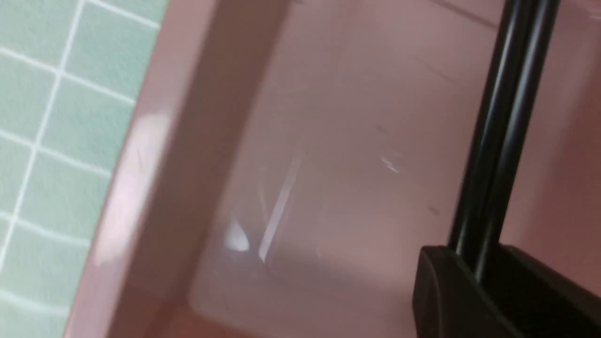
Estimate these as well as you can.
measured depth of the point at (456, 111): 24.1 cm
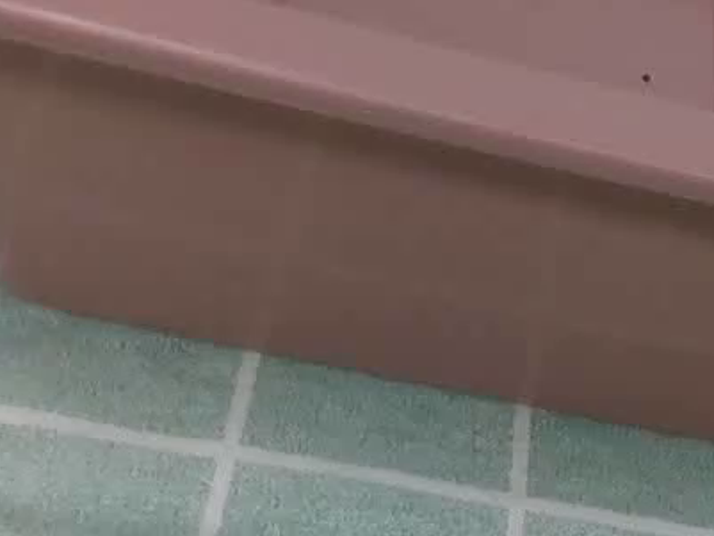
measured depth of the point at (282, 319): 26.4 cm
